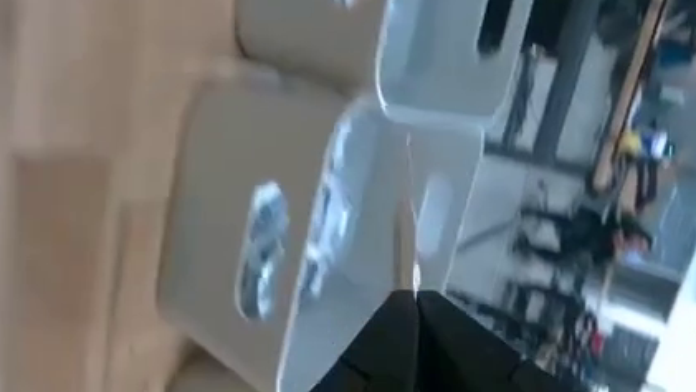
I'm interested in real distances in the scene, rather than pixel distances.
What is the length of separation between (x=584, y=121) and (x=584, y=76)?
24.0 cm

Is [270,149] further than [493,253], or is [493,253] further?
[493,253]

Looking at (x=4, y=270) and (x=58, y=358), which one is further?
(x=58, y=358)

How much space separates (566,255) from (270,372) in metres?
3.237

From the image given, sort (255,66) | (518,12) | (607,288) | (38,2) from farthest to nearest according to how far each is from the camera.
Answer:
(607,288) → (518,12) → (255,66) → (38,2)

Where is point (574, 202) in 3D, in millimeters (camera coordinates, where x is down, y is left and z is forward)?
(39, -1323, 3084)

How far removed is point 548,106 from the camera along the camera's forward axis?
301.6 centimetres

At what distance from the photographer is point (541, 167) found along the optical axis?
311.7 centimetres

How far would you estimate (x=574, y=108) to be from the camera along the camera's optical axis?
2938 mm

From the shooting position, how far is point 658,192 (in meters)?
2.908

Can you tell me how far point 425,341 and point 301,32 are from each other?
172 millimetres

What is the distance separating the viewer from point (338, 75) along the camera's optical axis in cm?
22.0

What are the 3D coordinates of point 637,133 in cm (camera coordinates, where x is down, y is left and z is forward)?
(-34.6, -159.2, 290.0)

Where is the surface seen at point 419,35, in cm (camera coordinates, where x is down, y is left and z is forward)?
(-11.6, -5.2, 39.4)

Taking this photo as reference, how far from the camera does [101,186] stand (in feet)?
0.736

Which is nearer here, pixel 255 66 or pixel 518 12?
pixel 255 66

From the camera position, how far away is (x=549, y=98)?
2.999 metres

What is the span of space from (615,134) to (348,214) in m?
2.829

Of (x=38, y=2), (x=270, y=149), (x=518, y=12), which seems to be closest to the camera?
(x=38, y=2)

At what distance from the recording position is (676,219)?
289.2 cm

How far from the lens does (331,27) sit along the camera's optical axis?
219 millimetres

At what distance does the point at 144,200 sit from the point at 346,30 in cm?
11.7

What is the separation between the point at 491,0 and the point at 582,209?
2995mm
